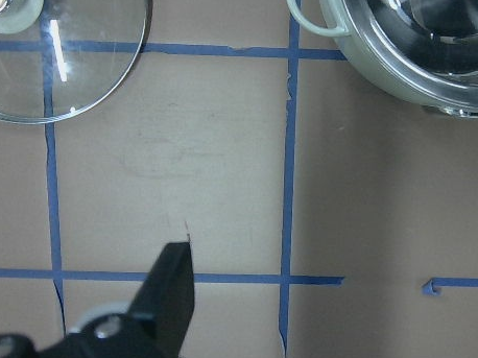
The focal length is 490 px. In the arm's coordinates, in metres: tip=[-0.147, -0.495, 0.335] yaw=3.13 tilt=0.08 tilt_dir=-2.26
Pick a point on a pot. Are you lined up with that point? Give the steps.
Pot: at (476, 2)
Going straight down, the gripper lands at: (305, 126)
Gap right in the picture ≈ 0.150 m
Gap up in the picture ≈ 0.114 m
Picture right, in the arm's axes = (cos(yaw), sin(yaw)) = (cos(3.13), sin(3.13)) = (-1.000, 0.012)
Picture up, in the arm's axes = (-sin(yaw), cos(yaw)) = (-0.012, -1.000)
Move = gap right × picture right + gap up × picture up = 0.150 × (-1.000, 0.012) + 0.114 × (-0.012, -1.000) = (-0.151, -0.112) m
New position = tip + move = (-0.147, -0.495) + (-0.151, -0.112) = (-0.298, -0.607) m
Distance to move = √((-0.151)² + (-0.112)²) = 0.188 m
Lined up (within 0.02 m)? 0.188 ≥ 0.02, so no
